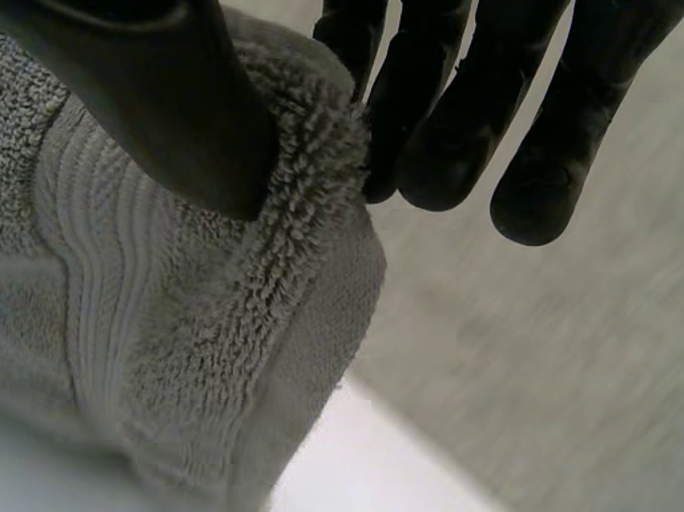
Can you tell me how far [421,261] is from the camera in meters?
0.668

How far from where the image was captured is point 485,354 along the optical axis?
25.65 inches

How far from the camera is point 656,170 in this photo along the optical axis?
1.880 feet

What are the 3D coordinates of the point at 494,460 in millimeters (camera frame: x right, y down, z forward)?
(193, 260, 658)

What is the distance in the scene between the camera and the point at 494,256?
2.096 feet

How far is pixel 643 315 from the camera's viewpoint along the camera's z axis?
590 mm

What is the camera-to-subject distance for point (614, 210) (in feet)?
1.940

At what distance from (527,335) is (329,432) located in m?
0.265

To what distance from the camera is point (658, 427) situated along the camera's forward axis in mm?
592

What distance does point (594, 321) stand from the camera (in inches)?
23.93

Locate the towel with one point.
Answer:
(144, 317)

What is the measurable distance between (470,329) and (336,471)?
0.238m

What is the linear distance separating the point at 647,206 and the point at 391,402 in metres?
0.394

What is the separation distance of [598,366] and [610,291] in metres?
0.091

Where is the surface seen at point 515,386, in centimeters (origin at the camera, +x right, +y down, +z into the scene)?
(21.5, 16.2, 64.3)
